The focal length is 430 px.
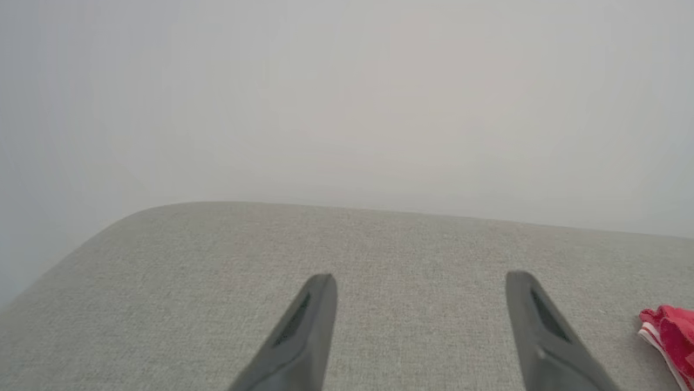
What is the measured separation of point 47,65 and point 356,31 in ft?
1.403

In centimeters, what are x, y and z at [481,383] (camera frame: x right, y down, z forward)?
(8.0, 11.4, 24.5)

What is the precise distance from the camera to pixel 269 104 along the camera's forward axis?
62.9 centimetres

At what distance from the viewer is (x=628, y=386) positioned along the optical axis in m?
0.229

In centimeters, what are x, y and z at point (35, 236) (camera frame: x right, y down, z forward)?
(-51.8, 7.0, 80.1)

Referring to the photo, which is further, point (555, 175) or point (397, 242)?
point (555, 175)

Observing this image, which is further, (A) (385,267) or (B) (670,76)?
(B) (670,76)

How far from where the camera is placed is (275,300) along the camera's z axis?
0.334 metres

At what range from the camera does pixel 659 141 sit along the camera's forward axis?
55.7 cm

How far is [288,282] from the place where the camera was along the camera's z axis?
353 millimetres

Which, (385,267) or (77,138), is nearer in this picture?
(385,267)

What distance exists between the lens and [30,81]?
671mm

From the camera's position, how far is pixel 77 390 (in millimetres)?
275

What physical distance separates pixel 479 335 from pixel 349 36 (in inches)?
16.91

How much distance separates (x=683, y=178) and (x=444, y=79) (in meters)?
0.402

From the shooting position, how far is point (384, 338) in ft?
0.939

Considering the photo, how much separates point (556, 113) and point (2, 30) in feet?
2.483

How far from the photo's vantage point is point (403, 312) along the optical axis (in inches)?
12.07

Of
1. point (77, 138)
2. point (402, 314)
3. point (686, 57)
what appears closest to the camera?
point (402, 314)

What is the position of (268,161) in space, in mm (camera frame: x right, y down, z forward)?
(-114, -50, 667)

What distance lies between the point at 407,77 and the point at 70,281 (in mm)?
429

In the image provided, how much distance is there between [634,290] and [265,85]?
512 mm

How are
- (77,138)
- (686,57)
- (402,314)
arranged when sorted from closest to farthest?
(402,314)
(686,57)
(77,138)
